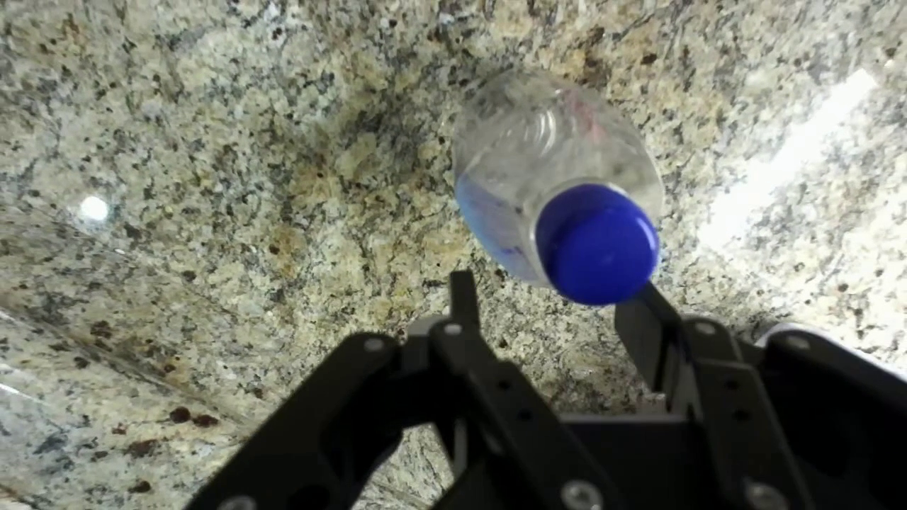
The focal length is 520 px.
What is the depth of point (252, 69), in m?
0.281
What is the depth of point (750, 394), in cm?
9.3
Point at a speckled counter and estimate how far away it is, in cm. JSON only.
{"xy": [249, 177], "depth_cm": 30.5}
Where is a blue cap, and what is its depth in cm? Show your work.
Location: (602, 245)
Edges: (574, 187), (620, 301)
Span in the image = sqrt((620 - 574)^2 + (301 - 187)^2) = 123 px
True span ≈ 3.3 cm
Distance = focal length * true span / span in the image = 520 * 3.3 / 123 = 14.0 cm
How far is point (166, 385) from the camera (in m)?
0.255
